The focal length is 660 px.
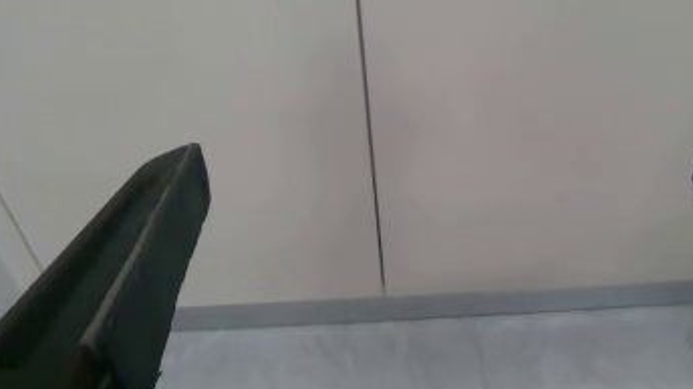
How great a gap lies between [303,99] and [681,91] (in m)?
0.386

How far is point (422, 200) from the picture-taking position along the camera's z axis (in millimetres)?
738

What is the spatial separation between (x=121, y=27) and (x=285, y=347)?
0.496 meters

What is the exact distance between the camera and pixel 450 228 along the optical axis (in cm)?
76.6

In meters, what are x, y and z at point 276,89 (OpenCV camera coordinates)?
(-0.064, -0.103, 0.643)

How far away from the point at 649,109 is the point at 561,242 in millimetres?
204

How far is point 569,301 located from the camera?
2.961 ft

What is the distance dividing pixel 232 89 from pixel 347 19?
0.135 metres

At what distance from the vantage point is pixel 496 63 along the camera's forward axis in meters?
0.619

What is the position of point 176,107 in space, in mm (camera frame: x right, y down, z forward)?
(-164, -86, 658)

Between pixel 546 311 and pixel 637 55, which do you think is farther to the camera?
pixel 546 311

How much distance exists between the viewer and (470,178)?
714mm

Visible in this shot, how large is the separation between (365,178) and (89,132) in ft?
0.936

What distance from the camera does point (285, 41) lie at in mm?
609

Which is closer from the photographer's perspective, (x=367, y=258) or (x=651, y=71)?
(x=651, y=71)

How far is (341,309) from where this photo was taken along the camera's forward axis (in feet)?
2.995

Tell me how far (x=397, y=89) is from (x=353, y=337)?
41.5cm

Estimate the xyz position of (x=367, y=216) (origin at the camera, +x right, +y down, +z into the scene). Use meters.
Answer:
(0.029, 0.025, 0.755)

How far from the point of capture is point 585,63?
615 mm

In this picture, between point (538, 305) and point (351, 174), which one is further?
point (538, 305)

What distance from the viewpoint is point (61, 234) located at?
77.3 centimetres
